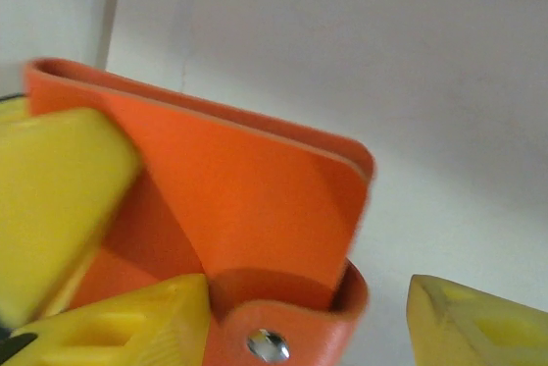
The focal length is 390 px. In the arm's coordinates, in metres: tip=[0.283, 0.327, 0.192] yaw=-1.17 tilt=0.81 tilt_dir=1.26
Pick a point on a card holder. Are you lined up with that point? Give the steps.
Card holder: pixel (226, 204)
Spot straight below the gripper: (308, 292)
Offset right in the image: about -0.004 m
Offset up in the image: about 0.023 m
Image right, in the arm's axes = (cos(yaw), sin(yaw)) = (cos(-1.17), sin(-1.17)) = (0.390, -0.921)
Image up, in the arm's axes = (-sin(yaw), cos(yaw)) = (0.921, 0.390)
Move = offset right * image right + offset up * image up = -0.004 * (0.390, -0.921) + 0.023 * (0.921, 0.390) = (0.020, 0.013) m
Target = tip + move = (0.283, 0.327) + (0.020, 0.013) = (0.303, 0.340) m
Length of the move = sqrt(0.020^2 + 0.013^2) = 0.024 m
Lined up (within 0.02 m)? 0.024 >= 0.02, so no
